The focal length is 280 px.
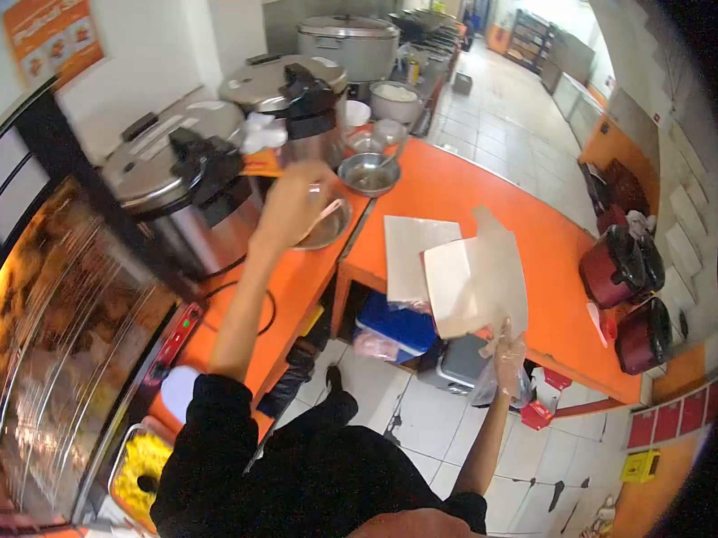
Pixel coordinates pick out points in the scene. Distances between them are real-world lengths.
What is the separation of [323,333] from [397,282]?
0.783 m

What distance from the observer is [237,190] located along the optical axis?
19.04 inches

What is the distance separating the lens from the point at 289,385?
1.213m

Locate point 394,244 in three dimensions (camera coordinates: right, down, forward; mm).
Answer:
(101, -69, 771)

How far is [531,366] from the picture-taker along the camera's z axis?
1.254 metres

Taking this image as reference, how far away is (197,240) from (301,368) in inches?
35.44

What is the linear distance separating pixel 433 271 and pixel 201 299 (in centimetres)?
55.2

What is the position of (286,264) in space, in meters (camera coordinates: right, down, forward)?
(-0.196, -0.013, 0.732)

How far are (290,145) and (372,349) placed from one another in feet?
2.510

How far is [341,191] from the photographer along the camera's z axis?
80.9 cm

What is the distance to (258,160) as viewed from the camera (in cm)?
49.6

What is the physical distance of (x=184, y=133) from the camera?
37.9 cm

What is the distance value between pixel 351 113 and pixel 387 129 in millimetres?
150

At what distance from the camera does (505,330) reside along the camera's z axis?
441mm

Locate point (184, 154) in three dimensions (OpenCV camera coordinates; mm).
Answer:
(-299, -204, 382)

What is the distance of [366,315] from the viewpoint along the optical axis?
105.6 cm

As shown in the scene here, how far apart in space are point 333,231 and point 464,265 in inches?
15.23

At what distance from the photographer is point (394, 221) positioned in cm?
81.4
